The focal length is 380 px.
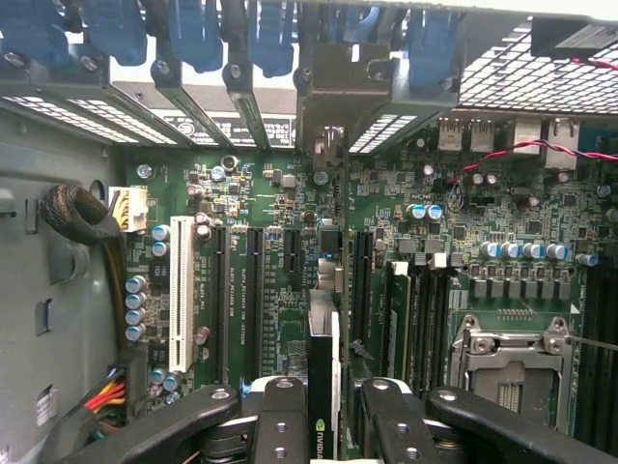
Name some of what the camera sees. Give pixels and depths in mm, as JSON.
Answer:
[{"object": "CPU socket", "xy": [507, 362], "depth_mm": 226}, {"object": "green motherboard", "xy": [281, 203], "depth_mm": 219}, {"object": "gpu", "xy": [323, 349], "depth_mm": 126}]

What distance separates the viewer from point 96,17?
9.3 cm

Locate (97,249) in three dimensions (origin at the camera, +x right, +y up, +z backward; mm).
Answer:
(-111, -7, -198)

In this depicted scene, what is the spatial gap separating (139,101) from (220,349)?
146 millimetres

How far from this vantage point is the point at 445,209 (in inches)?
8.78

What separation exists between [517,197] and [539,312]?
72mm

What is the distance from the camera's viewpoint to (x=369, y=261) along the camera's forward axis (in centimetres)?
21.8

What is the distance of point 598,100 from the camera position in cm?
16.5

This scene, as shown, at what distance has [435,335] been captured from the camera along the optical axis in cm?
22.5

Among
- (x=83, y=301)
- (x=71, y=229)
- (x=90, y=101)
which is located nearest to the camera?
(x=90, y=101)

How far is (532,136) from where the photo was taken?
7.67 inches

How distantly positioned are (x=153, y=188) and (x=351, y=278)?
0.410 feet

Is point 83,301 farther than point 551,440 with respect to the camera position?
Yes

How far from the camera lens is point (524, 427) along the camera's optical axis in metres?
0.084

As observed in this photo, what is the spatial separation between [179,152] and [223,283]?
7.9 centimetres

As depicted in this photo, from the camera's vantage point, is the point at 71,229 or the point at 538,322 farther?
the point at 538,322

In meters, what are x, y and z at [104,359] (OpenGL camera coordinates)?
(-0.112, -0.068, -0.207)

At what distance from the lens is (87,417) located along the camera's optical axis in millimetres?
171
